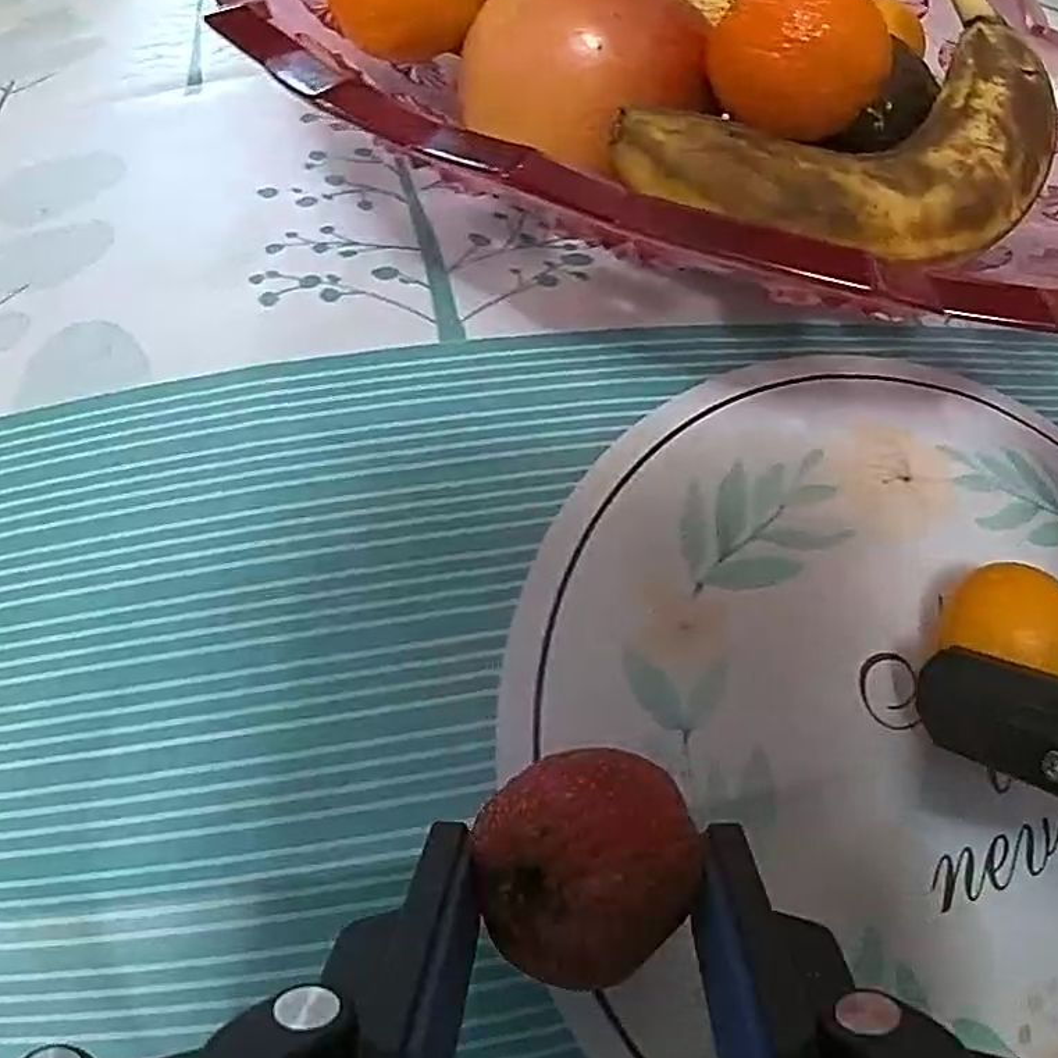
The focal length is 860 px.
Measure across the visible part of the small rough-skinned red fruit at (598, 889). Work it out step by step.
Actual size ≈ 3.1 cm
Opposite edges: (533, 763), (639, 968)
Size in pixels = √((639 - 533)² + (968 - 763)²) = 231 px
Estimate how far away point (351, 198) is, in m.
0.20
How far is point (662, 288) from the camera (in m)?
0.20
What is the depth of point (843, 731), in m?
0.16
